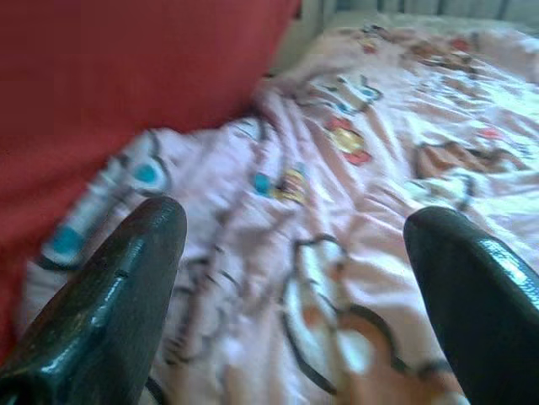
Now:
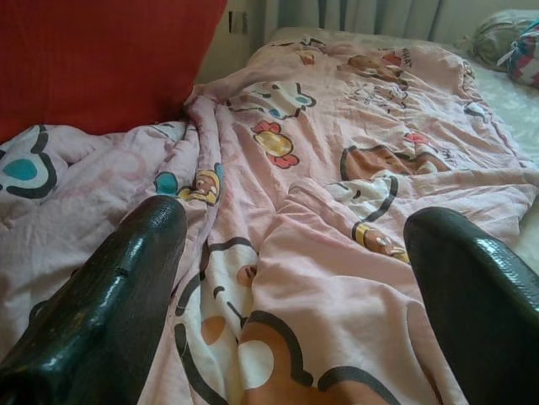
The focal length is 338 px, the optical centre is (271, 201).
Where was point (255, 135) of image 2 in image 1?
[326, 131]
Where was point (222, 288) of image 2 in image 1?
[314, 282]
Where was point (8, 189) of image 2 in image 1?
[140, 191]
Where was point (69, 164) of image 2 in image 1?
[177, 167]
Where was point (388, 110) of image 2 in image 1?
[458, 103]
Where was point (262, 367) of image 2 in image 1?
[360, 354]
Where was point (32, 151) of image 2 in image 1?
[150, 156]
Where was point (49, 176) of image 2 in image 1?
[166, 178]
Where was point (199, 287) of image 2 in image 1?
[295, 280]
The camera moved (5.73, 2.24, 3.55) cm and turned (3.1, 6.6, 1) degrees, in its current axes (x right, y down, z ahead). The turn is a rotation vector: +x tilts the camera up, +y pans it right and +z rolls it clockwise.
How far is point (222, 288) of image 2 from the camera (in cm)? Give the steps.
In image 1: (314, 282)
Lens distortion: small
Corrected for the turn = (314, 282) rotated by (-3.1, -6.6, -1) degrees = (277, 300)
Shift in x = 277 - 222 = 55 px
Pixels from centre = 277 - 271 = 6 px
Depth = (focal length × move right - pixels from centre × move ahead) / shift = (338 × 5.73 - 6 × 3.55) / 55 = (1936.74 - 21.3) / 55 = 1915.44 / 55 = 34.8 cm
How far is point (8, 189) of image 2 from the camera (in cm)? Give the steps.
In image 1: (140, 191)
Lens distortion: small
Corrected for the turn = (140, 191) rotated by (-3.1, -6.6, -1) degrees = (93, 212)
Shift in x = 93 - 8 = 85 px
Pixels from centre = 93 - 271 = -178 px
Depth = (focal length × move right - pixels from centre × move ahead) / shift = (338 × 5.73 - (-178) × 3.55) / 85 = (1936.74 - (-631.9)) / 85 = 2568.64 / 85 = 30.2 cm
